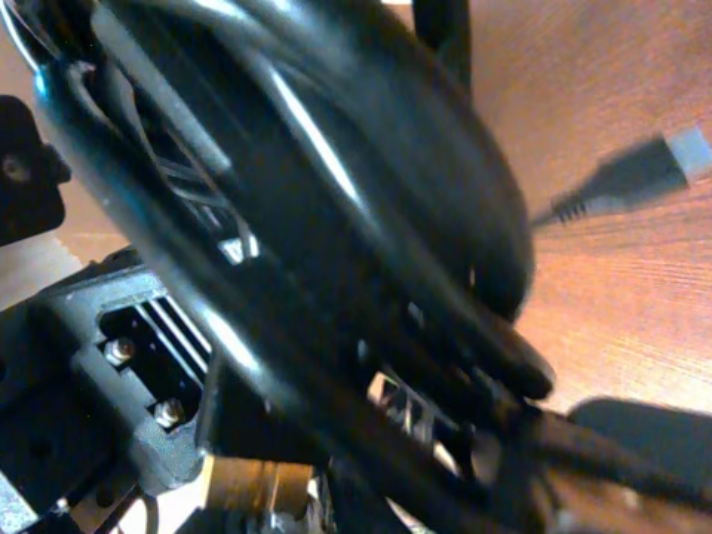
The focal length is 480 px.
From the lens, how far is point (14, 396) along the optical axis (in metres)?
0.108

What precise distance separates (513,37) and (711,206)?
282mm

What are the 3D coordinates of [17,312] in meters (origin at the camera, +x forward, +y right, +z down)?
(0.116, -0.088, 0.012)

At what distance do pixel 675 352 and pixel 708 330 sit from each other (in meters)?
0.024

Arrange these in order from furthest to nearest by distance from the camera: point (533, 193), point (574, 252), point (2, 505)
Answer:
point (533, 193) → point (574, 252) → point (2, 505)

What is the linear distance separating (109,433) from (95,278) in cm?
4.6

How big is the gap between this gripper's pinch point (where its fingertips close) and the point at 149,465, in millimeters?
66

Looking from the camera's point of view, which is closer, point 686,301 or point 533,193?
point 686,301

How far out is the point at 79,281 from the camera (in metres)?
0.120

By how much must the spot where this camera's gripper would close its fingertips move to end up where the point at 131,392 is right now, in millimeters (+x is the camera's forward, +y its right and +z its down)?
(31, -51, 0)

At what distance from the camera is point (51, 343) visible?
120 millimetres

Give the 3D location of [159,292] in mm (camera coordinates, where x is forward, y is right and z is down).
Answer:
(120, -51, 7)

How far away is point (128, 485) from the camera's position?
0.435ft

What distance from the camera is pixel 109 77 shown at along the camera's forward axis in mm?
62

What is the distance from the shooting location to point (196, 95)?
0.183ft

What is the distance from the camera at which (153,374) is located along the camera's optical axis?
0.127 m

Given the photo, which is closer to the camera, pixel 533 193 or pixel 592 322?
pixel 592 322

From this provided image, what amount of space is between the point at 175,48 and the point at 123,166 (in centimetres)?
1.6

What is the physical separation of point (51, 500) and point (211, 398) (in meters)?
0.071

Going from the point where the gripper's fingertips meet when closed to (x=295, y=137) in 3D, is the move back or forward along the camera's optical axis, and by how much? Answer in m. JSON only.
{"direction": "back", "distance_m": 0.035}

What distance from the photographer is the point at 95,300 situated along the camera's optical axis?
0.118m

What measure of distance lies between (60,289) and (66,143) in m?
0.073

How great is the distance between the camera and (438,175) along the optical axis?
6.2cm

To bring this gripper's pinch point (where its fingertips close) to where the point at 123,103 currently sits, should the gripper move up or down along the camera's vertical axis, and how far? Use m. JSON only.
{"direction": "up", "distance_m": 0.056}

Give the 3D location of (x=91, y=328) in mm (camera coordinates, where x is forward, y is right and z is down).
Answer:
(120, -70, 16)

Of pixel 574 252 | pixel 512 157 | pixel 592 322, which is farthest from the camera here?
pixel 512 157

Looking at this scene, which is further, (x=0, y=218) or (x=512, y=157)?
(x=512, y=157)
